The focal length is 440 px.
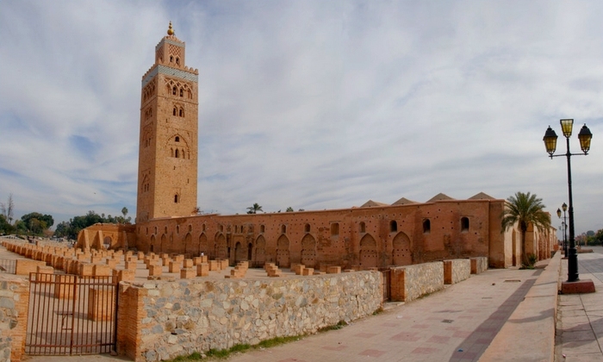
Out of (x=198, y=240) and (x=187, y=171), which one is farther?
(x=187, y=171)

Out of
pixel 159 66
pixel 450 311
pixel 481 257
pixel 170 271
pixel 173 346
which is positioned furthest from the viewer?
pixel 159 66

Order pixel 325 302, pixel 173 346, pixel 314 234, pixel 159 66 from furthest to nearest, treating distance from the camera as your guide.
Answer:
pixel 159 66
pixel 314 234
pixel 325 302
pixel 173 346

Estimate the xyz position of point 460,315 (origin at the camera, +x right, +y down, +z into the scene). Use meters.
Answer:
(3.29, 2.77, 9.10)

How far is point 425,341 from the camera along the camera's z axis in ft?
22.7

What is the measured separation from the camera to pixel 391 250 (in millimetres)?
26609

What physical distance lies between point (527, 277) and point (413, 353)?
1228 cm

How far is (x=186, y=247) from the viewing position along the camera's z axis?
41.3 m

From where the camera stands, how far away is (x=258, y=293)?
6793 mm

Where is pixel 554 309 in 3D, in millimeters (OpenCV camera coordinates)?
(3585, 1826, 6242)

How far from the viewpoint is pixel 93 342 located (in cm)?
632

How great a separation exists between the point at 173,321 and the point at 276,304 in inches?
70.5

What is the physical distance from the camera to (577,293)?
8.73m

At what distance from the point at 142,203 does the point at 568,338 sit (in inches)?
1919

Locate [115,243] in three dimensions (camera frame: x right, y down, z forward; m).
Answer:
(-20.22, 6.80, 47.94)

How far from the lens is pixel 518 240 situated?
24.3 m

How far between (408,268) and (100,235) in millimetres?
40987

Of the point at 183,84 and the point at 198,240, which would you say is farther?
the point at 183,84

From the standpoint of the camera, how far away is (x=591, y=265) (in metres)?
19.9

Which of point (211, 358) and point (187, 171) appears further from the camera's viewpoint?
point (187, 171)

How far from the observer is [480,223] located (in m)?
23.1

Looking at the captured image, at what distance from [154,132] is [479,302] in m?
42.9

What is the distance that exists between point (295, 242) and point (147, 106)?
94.3 feet
